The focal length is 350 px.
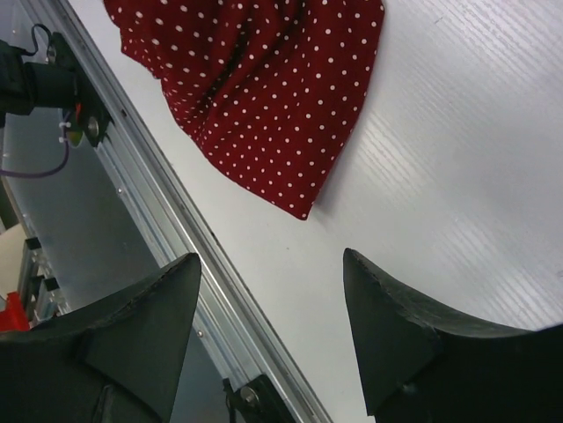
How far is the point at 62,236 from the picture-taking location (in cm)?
71.7

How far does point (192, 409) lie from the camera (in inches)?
19.81

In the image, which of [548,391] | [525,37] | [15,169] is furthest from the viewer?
[15,169]

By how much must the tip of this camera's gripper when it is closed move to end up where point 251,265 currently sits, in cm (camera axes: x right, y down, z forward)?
(-2.8, 3.4, 21.2)

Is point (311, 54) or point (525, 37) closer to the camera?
point (525, 37)

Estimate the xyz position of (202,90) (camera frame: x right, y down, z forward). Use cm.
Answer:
(-6.7, -10.3, 28.8)

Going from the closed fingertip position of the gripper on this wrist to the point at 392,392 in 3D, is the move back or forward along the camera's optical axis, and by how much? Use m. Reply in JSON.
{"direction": "back", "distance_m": 0.066}

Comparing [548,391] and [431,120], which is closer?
[548,391]

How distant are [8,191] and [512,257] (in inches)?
44.55

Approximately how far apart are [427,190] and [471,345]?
0.201 m

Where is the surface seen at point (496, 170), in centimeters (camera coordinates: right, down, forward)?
(12.7, -2.6, 20.5)

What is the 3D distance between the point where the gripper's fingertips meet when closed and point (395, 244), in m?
0.138

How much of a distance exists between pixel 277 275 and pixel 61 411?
0.281m

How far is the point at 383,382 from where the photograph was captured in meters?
0.091

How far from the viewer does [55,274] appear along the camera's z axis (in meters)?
0.794

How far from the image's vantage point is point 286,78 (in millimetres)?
265

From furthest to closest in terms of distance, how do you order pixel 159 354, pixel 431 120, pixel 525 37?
pixel 431 120
pixel 525 37
pixel 159 354

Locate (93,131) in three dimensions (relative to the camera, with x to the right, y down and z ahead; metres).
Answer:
(-0.282, -0.122, 0.513)

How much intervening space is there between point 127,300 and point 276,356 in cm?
30.2

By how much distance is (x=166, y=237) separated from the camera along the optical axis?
45.5 centimetres

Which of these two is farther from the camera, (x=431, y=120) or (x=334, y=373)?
(x=334, y=373)

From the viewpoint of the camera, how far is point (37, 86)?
479 millimetres

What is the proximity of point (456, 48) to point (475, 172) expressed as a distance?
2.94 inches

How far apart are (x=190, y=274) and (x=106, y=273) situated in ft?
1.806

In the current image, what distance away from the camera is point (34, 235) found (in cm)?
84.6

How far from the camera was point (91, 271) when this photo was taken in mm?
647

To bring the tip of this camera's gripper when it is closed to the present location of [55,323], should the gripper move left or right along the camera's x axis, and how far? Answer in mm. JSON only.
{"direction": "left", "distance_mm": 45}
